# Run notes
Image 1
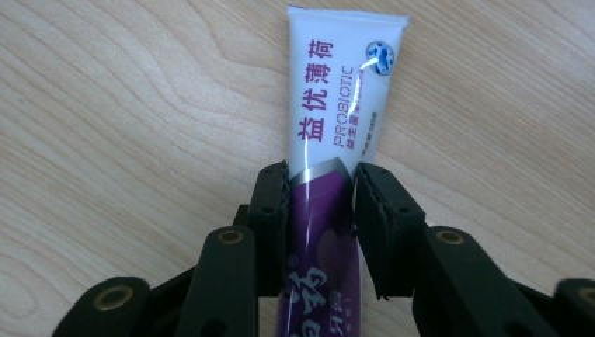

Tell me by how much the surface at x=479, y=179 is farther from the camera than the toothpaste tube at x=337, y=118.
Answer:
1.3 inches
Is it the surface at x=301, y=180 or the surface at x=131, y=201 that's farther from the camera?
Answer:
the surface at x=131, y=201
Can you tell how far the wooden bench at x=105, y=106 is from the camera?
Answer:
4.8 inches
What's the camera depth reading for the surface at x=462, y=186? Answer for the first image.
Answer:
4.9 inches
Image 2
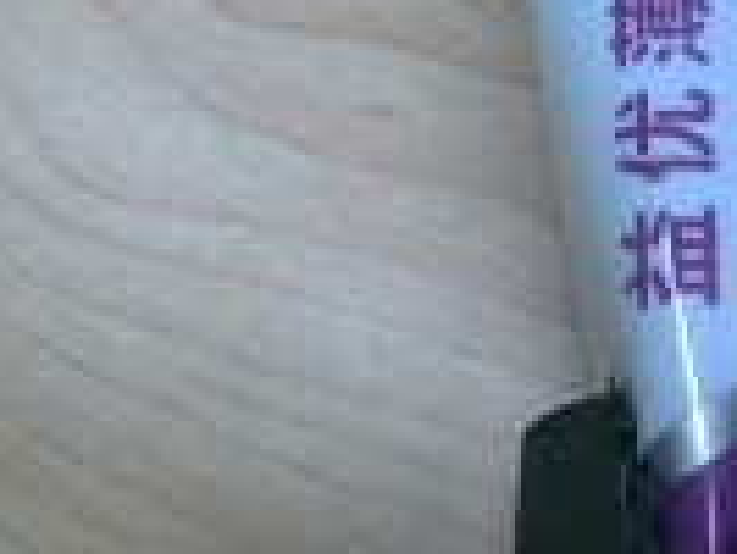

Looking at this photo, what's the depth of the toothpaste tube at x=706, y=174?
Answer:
3.5 inches
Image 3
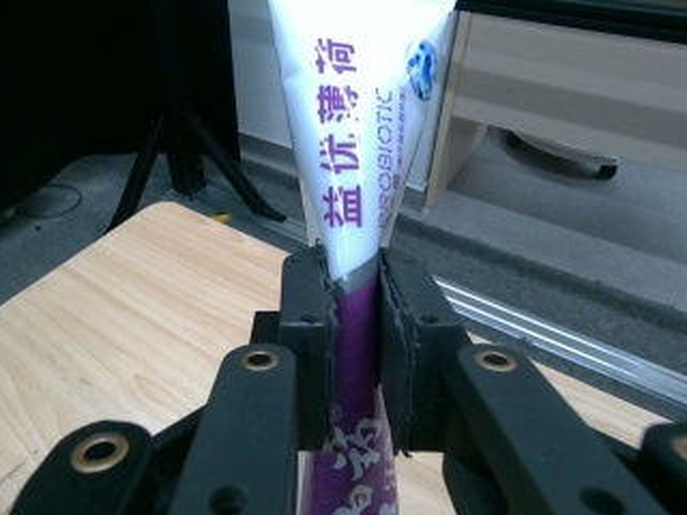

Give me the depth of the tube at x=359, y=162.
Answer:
3.7 inches
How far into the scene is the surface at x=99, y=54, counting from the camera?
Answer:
53.6 inches
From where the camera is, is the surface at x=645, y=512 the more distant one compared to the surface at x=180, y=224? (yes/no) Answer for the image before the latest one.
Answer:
no
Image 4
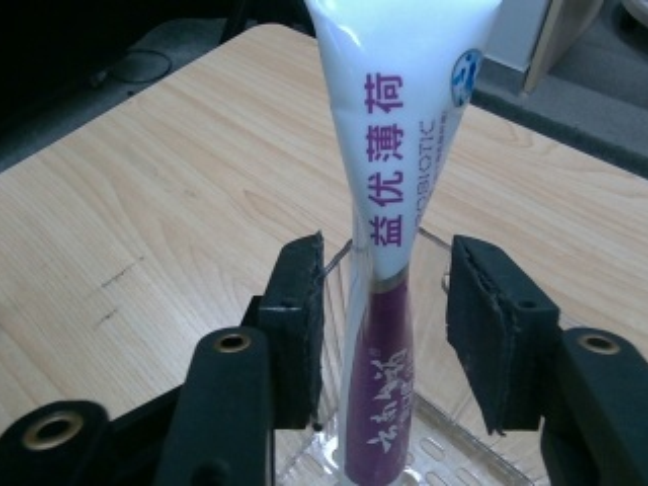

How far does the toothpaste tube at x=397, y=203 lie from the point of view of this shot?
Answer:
3.2 inches
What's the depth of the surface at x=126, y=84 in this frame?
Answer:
57.7 inches
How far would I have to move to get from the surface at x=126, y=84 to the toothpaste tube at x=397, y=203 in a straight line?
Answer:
63.5 inches
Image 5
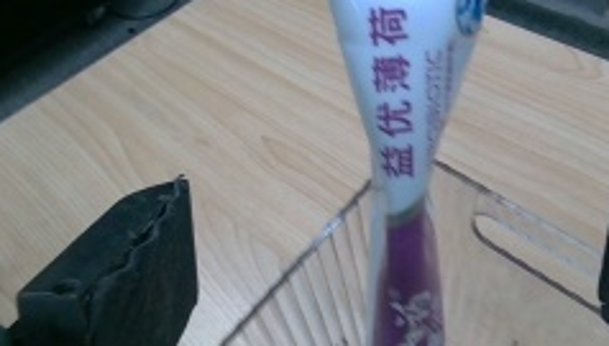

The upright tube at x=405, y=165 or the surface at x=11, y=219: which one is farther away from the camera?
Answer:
the surface at x=11, y=219
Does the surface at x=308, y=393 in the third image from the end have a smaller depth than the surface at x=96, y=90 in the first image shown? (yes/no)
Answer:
yes
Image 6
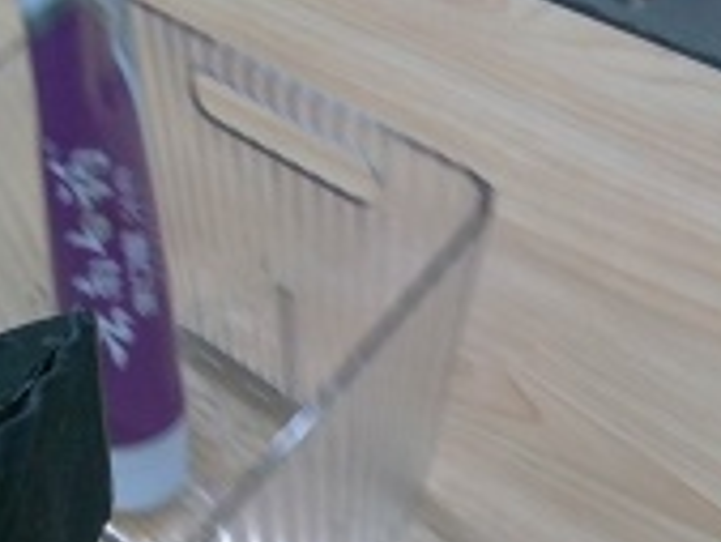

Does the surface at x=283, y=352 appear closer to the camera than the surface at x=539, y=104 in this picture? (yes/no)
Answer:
yes
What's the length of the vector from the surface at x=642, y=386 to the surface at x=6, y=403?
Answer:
9.3 inches
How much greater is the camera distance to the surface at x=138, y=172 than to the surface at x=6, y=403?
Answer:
5.1 inches
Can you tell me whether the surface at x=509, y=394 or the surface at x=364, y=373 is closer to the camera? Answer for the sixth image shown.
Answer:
the surface at x=364, y=373
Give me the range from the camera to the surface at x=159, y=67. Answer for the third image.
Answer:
48.2 inches
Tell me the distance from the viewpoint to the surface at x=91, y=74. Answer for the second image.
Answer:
5.6 inches
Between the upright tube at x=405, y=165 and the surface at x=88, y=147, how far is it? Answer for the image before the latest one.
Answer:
11.4 inches
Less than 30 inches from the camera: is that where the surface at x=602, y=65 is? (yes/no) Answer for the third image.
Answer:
no
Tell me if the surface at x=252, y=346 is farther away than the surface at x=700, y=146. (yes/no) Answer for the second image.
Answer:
yes
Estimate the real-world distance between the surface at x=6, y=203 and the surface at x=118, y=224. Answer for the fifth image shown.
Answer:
12.1 inches
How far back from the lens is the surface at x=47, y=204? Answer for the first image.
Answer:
4.5 inches
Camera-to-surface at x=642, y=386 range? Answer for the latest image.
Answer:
11.0 inches
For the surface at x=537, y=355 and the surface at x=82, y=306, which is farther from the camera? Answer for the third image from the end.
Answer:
the surface at x=82, y=306
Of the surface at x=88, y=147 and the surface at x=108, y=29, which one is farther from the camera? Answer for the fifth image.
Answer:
the surface at x=108, y=29
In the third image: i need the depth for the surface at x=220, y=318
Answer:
15.8 inches
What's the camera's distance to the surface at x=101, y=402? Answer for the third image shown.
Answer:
13.3 inches
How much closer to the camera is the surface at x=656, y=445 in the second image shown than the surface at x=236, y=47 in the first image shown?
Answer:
1.5 inches
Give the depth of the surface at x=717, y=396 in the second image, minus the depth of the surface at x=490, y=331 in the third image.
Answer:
-40.8 inches
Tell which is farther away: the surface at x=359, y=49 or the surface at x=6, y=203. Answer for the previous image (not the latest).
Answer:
the surface at x=6, y=203
